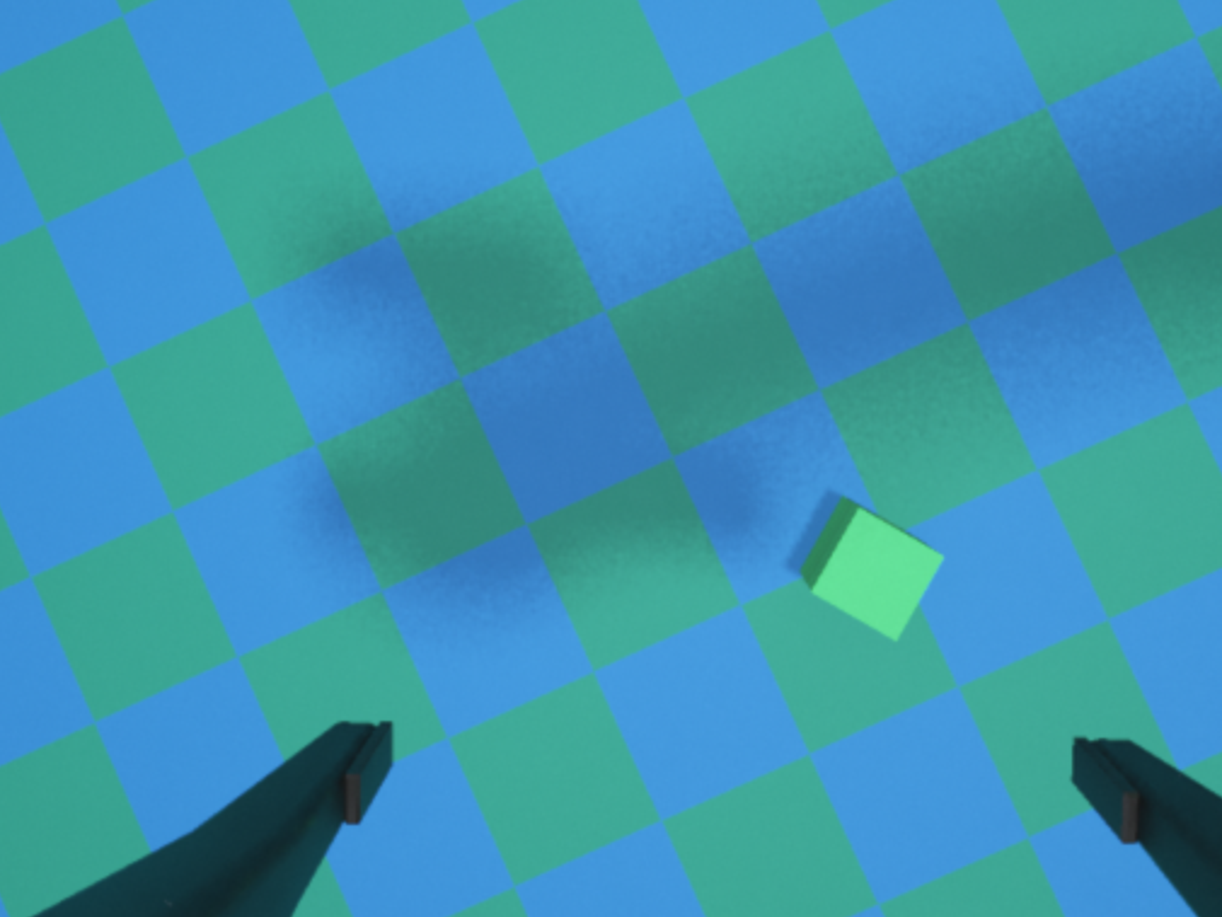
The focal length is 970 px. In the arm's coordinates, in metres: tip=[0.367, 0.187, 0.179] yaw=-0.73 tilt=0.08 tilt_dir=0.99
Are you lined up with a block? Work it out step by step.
Block: pixel (869, 567)
Spot straight below the gripper: (698, 529)
Offset right in the picture ≈ 0.049 m
Offset up in the picture ≈ -0.005 m
Picture right, in the arm's axes = (cos(yaw), sin(yaw)) = (cos(-0.73), sin(-0.73)) = (0.745, -0.667)
Picture up, in the arm's axes = (-sin(yaw), cos(yaw)) = (0.667, 0.745)
Move = offset right × picture right + offset up × picture up = 0.049 × (0.745, -0.667) + (-0.005) × (0.667, 0.745) = (0.033, -0.036) m
New position = tip + move = (0.367, 0.187) + (0.033, -0.036) = (0.400, 0.151) m
Distance to move = √(0.033² + (-0.036)²) = 0.049 m
Lined up (within 0.02 m)? 0.049 ≥ 0.02, so no
